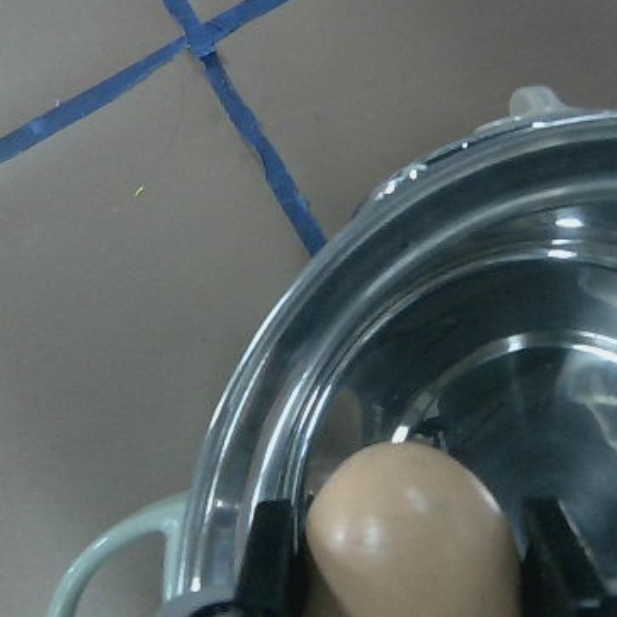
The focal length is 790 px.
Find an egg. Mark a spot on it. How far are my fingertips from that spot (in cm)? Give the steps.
Where the fingertips would meet: at (405, 548), depth ≈ 16.0 cm
Egg: at (413, 568), depth ≈ 13.7 cm
Ahead = object depth - fingertip depth = 13.7 - 16.0 = -2.3 cm
Right of the fingertips ≈ 0.0 cm
Down from the fingertips ≈ -0.5 cm
Total distance = sqrt(ahead^2 + right^2 + down^2) = sqrt((-2.3)^2 + 0.0^2 + (-0.5)^2) = 2.4 cm
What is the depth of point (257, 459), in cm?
19.8
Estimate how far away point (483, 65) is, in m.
0.339
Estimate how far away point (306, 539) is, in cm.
14.8
